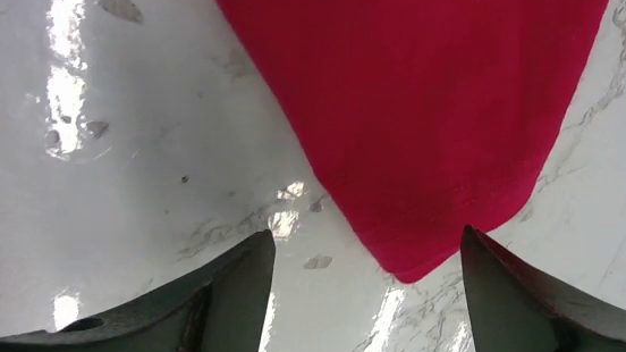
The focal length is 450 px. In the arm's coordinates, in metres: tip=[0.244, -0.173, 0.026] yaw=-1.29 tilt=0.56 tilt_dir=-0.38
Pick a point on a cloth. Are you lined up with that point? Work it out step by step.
Cloth: pixel (420, 42)
Where the gripper would land: (351, 223)
Gap right in the image ≈ 0.023 m
Gap up in the image ≈ 0.062 m
Image right, in the arm's axes = (cos(yaw), sin(yaw)) = (cos(-1.29), sin(-1.29)) = (0.277, -0.961)
Image up, in the arm's axes = (-sin(yaw), cos(yaw)) = (0.961, 0.277)
Move = gap right * image right + gap up * image up = 0.023 * (0.277, -0.961) + 0.062 * (0.961, 0.277) = (0.066, -0.005) m
Target = tip + move = (0.244, -0.173) + (0.066, -0.005) = (0.310, -0.178) m
Length of the move = sqrt(0.066^2 + (-0.005)^2) = 0.066 m
Lined up (within 0.02 m)? 0.066 >= 0.02, so no
